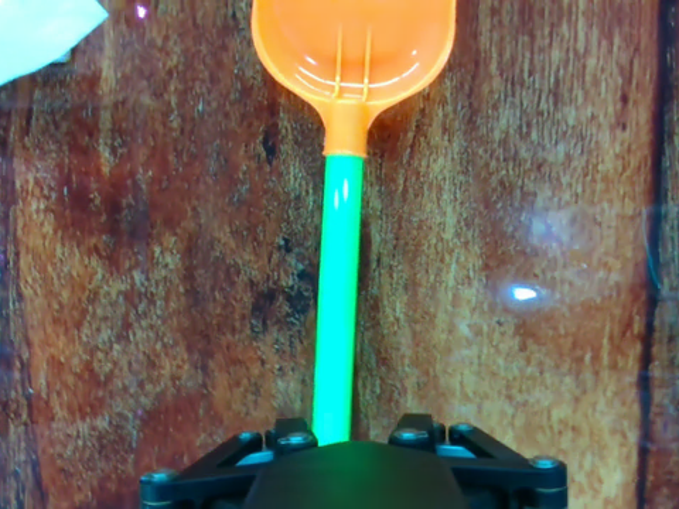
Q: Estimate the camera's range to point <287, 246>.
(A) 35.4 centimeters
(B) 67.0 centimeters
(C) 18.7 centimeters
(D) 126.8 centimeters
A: A
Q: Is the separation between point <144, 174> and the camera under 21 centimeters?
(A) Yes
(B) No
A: B
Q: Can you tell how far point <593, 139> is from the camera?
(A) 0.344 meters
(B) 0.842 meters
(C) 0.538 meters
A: A
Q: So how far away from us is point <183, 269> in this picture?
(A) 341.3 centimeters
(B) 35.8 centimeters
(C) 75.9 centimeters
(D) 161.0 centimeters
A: B
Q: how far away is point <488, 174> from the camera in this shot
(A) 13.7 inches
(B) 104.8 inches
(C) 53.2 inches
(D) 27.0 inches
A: A
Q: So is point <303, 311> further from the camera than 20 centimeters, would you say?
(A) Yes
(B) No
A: A
